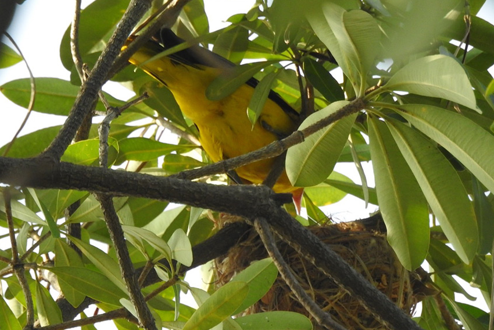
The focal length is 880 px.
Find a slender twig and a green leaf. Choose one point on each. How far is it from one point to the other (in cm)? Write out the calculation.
Slender twig: at (273, 145), depth ≈ 70.9 cm
Green leaf: at (398, 198), depth ≈ 78.8 cm
Gap across the image ≈ 12.6 cm
Depth gap = 78.8 − 70.9 = 7.9 cm
Total distance = √(gap across the image² + depth gap²) = √(12.6² + 7.9²) = 14.9 cm
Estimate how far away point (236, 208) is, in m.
0.693
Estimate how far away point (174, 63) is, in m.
1.044
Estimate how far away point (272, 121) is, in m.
1.148
